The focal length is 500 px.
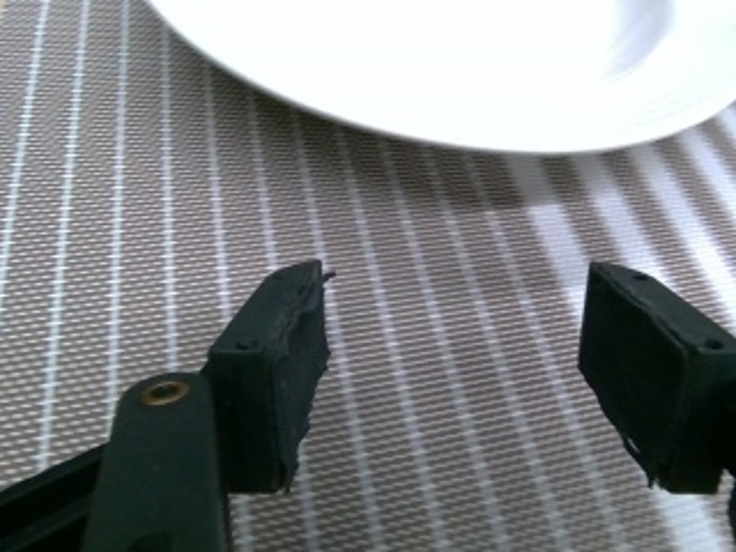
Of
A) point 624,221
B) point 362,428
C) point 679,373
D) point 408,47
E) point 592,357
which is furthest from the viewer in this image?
point 408,47

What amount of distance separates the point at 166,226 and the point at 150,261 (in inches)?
0.44

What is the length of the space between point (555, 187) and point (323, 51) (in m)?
0.086

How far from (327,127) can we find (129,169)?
0.058 meters

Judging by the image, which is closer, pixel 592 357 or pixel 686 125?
pixel 592 357

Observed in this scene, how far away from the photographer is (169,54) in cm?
17.4

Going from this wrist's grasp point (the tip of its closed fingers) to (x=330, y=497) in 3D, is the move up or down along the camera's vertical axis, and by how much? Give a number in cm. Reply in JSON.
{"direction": "down", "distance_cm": 3.9}

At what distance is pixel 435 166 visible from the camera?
155mm

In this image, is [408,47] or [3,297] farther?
[408,47]

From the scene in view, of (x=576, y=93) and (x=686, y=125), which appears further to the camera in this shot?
(x=576, y=93)

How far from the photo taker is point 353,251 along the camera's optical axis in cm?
13.8

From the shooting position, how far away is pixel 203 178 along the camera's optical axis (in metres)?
0.148

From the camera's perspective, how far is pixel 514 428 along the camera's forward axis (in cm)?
11.5

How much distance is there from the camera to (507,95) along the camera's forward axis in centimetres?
16.6

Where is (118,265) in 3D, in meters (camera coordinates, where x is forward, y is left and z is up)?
(0.132, 0.063, 0.003)

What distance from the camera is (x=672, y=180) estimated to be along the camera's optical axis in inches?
6.20

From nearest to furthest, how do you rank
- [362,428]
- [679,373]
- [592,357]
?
[679,373], [592,357], [362,428]

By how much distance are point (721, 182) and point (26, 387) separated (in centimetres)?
20.6

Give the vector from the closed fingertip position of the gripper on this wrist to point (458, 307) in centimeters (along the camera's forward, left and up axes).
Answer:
(1.8, -0.4, -0.1)

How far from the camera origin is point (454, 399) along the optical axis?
118mm

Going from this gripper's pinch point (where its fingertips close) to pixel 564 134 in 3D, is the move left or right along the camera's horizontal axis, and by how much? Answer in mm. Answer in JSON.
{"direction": "right", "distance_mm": 27}

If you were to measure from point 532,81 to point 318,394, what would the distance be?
129 millimetres

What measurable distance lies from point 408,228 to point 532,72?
82 millimetres

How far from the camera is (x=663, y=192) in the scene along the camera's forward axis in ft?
0.507

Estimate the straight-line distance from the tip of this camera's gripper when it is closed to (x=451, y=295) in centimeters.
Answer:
2.0

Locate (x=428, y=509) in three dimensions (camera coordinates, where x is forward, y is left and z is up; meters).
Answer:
(0.106, -0.013, -0.050)

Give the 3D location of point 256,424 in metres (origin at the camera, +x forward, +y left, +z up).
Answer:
(0.071, 0.015, -0.021)
